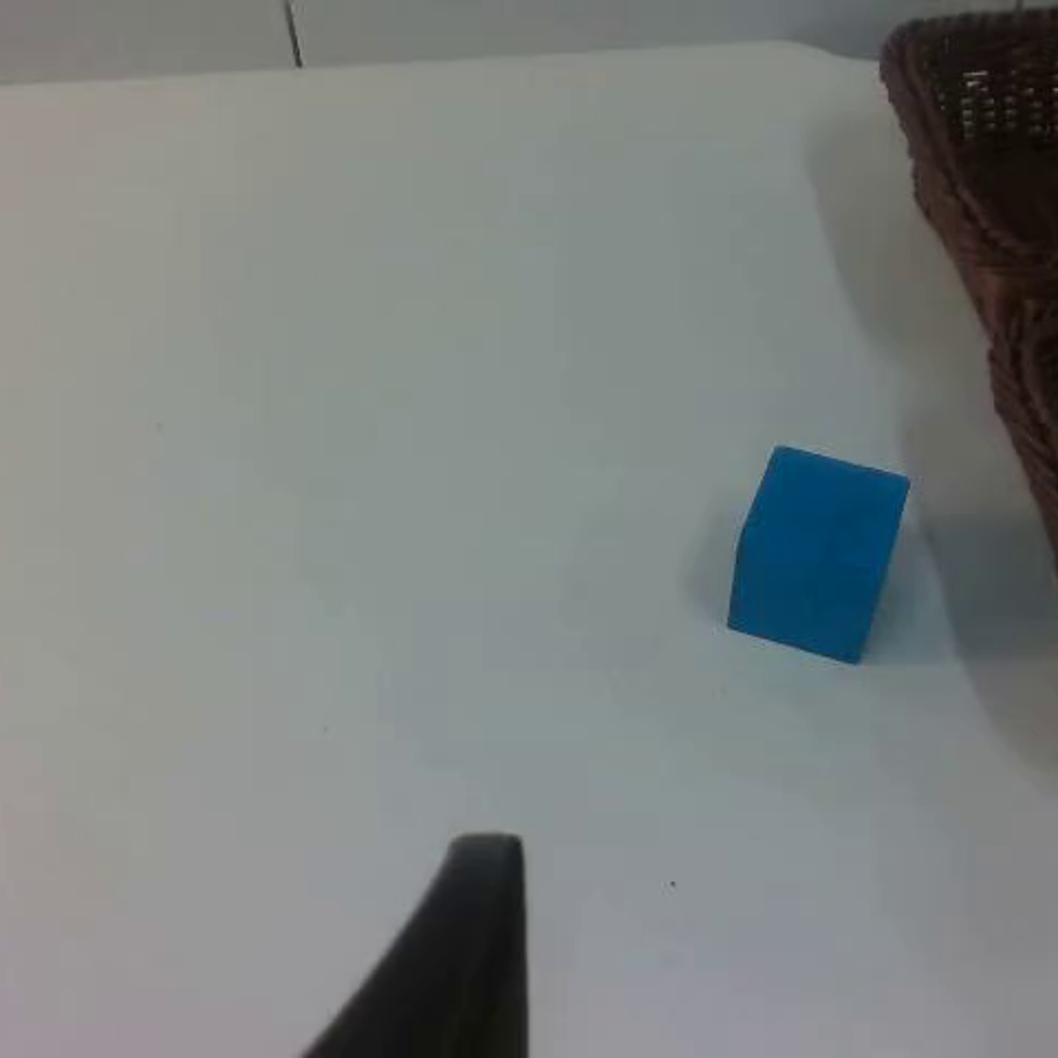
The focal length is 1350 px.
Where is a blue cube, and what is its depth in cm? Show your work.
Location: (825, 516)
Endpoints: (787, 645), (840, 460)
Apparent span = √((840 - 787)² + (645 - 460)²) = 192 px
True span ≈ 6.8 cm
Depth = focal length · true span / apparent span = 1350 · 6.8 / 192 = 47.8 cm
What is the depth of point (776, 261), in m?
0.631
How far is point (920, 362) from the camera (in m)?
0.583
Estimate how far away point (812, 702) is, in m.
0.472
